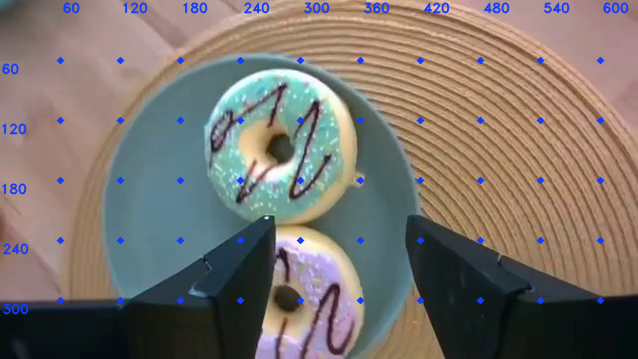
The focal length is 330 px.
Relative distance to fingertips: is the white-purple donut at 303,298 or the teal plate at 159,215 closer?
The white-purple donut

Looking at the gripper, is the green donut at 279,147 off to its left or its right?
Left

